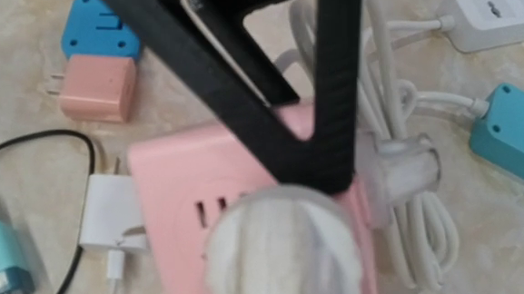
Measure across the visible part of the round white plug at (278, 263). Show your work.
Real size ≈ 3.0 cm
Edges: (207, 263), (360, 263)
Apparent size = 360 − 207 = 153 px
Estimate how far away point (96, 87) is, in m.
0.289
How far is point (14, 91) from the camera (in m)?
0.311
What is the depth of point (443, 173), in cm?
31.4
